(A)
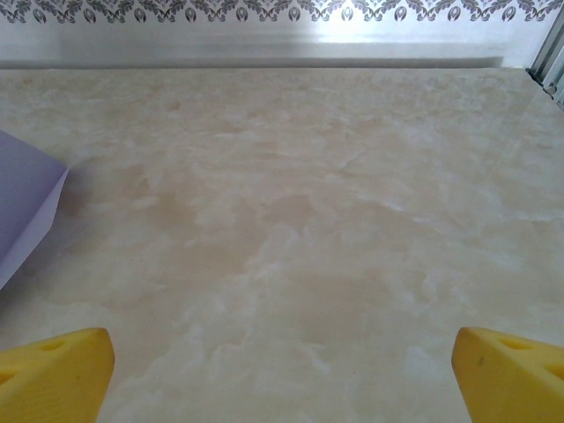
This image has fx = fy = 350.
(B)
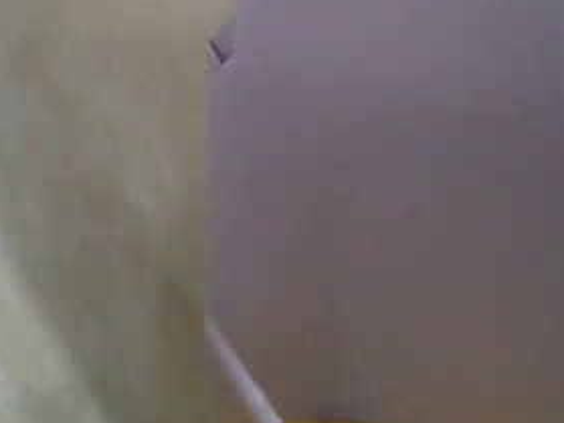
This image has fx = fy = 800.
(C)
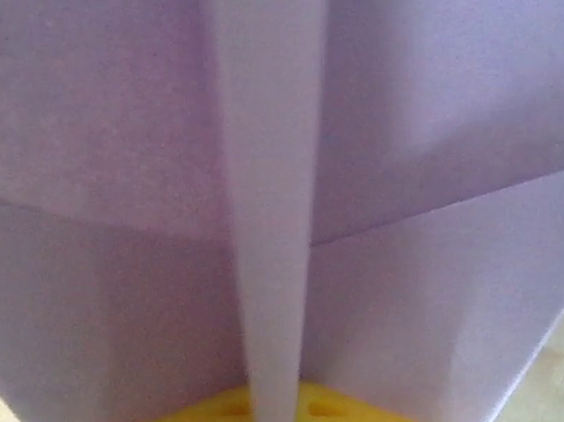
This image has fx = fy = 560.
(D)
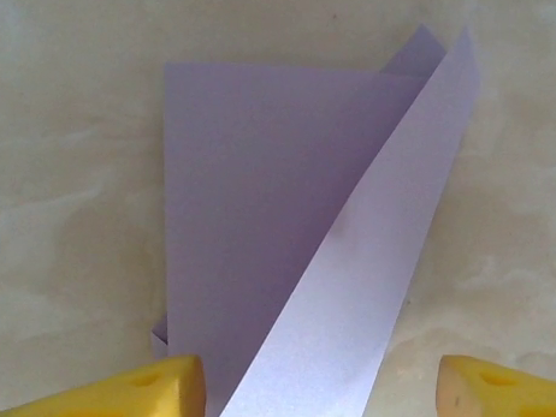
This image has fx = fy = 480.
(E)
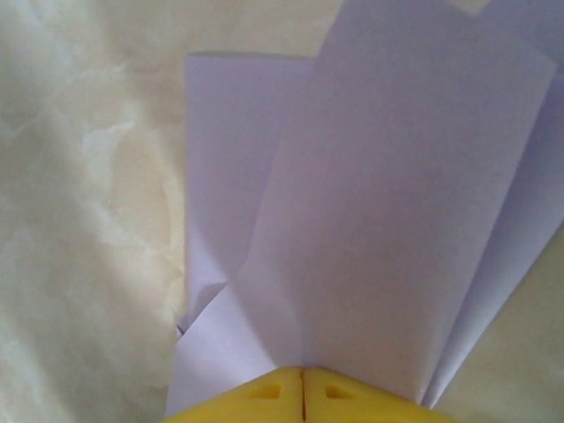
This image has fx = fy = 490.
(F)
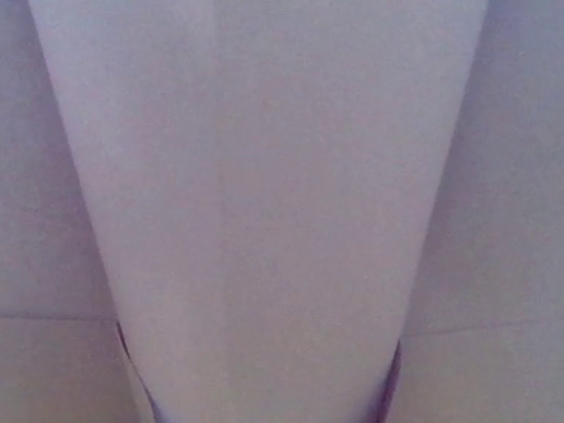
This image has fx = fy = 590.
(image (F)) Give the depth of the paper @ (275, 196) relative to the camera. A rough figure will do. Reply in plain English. About 3 inches.
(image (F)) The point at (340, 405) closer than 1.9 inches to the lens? no
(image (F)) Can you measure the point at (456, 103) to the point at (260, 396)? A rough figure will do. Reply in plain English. Estimated: 2 inches.
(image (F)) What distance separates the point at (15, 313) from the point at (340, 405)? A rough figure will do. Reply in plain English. Approximately 2 inches.
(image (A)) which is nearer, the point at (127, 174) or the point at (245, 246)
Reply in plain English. The point at (245, 246) is closest.
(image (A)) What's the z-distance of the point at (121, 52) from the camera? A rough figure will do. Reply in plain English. That's 17 inches.
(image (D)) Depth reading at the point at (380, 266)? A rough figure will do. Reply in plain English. Approximately 4 inches.
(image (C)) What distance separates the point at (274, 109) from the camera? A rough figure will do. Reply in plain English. Its depth is about 3 inches.
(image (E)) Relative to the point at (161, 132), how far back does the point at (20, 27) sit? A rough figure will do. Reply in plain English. Just about 1 inch.
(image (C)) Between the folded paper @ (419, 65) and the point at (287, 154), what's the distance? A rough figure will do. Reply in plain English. I'd say 1 inch.
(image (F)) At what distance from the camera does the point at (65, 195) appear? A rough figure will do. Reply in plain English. I'd estimate 3 inches.
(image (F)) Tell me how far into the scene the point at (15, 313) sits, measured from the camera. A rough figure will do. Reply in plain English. 3 inches.
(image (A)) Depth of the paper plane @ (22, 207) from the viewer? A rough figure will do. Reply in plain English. Depth: 9 inches.
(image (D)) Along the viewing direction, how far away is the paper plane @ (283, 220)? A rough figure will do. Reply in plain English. Depth: 4 inches.
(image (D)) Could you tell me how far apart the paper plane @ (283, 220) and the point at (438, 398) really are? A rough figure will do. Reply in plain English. They're about 2 inches apart.
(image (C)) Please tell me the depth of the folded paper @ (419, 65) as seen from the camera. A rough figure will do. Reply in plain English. I'd estimate 3 inches.
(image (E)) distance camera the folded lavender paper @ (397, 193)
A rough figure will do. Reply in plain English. About 3 inches.
